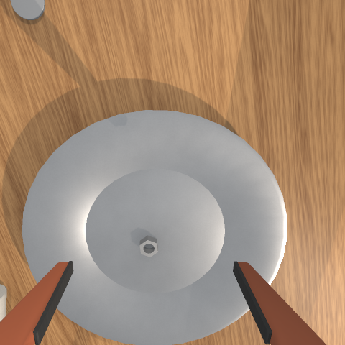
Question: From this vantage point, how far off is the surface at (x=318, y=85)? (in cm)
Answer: 17 centimetres or so.

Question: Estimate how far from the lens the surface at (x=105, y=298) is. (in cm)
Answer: Looks like 19 centimetres.

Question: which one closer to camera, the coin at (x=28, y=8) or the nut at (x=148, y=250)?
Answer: That would be the coin.

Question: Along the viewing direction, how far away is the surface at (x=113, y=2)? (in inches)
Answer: I'd say 6 inches.

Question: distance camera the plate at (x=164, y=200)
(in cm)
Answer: Roughly 18 centimetres.

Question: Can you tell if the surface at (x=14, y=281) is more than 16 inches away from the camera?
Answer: no

